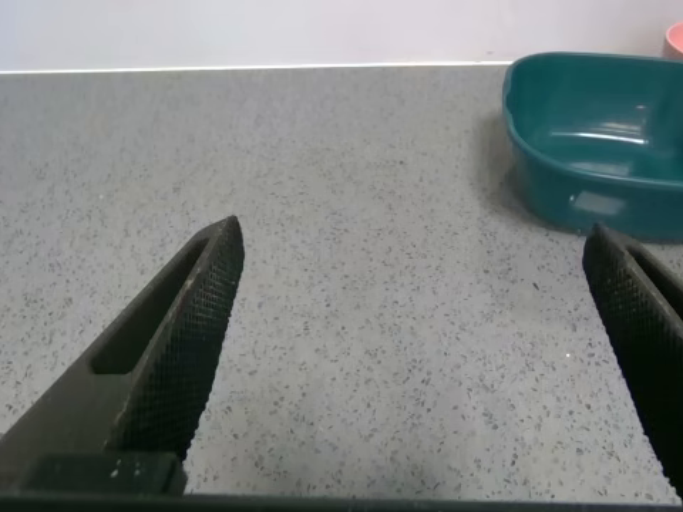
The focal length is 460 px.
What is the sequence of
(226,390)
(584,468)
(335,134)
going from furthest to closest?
(335,134), (226,390), (584,468)

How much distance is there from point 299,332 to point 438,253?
0.13 m

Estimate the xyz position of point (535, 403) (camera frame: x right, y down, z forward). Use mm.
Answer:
(120, 91, 274)

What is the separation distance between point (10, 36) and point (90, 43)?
0.311 ft

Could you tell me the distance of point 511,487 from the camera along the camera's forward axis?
243mm

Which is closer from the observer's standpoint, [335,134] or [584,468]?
[584,468]

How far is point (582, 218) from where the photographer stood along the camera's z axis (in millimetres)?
351

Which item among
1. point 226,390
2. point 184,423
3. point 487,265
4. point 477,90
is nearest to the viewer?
point 184,423

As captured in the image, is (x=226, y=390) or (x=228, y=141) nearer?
(x=226, y=390)

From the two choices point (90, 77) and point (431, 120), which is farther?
point (90, 77)

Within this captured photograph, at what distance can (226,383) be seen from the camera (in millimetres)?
299

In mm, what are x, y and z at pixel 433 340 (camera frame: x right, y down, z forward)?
(63, 58, 311)

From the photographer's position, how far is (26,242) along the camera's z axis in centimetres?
40.5

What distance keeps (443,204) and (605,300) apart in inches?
12.12

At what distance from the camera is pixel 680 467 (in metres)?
0.08

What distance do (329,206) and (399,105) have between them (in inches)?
7.56

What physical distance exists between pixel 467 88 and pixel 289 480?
480mm

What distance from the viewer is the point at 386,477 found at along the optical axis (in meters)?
0.25

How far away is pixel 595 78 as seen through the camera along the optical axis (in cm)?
43.7

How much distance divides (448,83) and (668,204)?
0.33 m

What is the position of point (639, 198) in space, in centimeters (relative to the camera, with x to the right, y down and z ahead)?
(21.4, -4.1, 31.3)

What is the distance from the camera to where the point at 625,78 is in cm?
43.0

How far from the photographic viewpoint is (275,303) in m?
0.34
